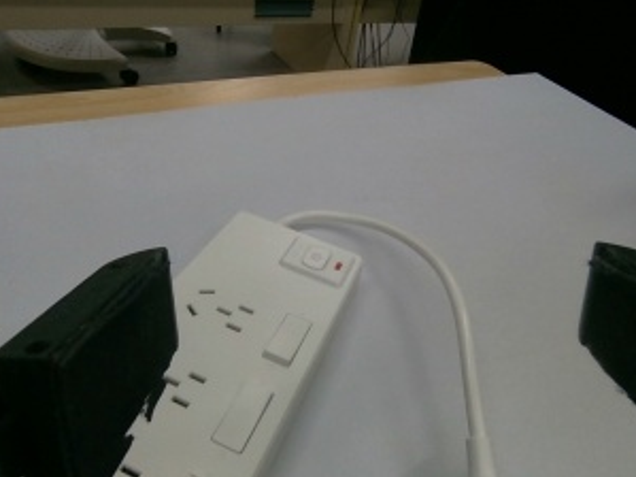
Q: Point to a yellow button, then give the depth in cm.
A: There isn't a yellow button in this view.
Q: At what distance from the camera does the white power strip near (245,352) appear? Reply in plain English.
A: 21.7 cm or so.
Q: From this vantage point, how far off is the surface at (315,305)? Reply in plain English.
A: The surface at (315,305) sits about 24.4 cm away.
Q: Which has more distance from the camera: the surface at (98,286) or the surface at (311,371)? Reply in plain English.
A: The surface at (311,371) sits farther back.
